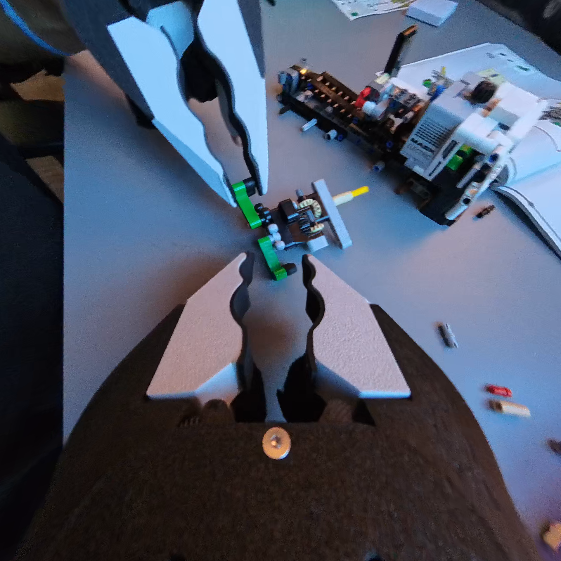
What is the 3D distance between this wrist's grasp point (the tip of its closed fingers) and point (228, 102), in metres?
0.10

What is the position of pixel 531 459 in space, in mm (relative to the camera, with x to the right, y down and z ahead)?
(144, 103, 135)

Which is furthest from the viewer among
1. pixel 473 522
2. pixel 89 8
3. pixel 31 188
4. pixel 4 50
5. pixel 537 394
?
pixel 4 50

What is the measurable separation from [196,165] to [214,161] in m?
0.01

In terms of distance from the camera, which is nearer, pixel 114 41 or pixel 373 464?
pixel 373 464

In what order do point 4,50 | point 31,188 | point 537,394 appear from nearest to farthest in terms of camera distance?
point 537,394, point 31,188, point 4,50

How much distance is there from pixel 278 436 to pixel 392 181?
0.23 meters

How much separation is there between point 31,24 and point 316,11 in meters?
0.32

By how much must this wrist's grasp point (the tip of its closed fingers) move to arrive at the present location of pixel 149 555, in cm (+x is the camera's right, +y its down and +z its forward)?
(-2.0, 5.8, -11.6)

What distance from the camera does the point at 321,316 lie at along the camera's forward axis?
8.9 cm

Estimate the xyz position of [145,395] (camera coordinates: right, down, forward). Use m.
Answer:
(-0.036, 0.031, 0.063)

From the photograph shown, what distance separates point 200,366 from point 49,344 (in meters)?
0.17

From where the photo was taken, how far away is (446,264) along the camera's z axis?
0.596ft

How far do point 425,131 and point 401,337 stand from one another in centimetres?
15.7

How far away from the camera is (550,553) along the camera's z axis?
120 millimetres

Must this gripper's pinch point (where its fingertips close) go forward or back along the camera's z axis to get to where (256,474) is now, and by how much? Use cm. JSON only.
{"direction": "back", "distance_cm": 10.7}

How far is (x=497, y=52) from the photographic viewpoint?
290mm

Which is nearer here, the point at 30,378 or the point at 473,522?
the point at 473,522

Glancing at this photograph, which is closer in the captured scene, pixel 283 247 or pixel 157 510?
pixel 157 510

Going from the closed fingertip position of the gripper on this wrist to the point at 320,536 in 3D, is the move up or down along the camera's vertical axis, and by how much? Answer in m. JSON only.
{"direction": "down", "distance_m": 0.057}

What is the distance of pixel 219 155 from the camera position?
0.711 ft

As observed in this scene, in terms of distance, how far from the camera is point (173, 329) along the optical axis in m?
0.08

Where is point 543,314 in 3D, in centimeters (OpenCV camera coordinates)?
(18.9, 2.4, 16.9)

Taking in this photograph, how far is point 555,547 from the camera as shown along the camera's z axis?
11.9 centimetres

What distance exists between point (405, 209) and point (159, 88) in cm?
19.2

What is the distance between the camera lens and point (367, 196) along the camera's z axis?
0.671 feet

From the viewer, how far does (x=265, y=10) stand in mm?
315
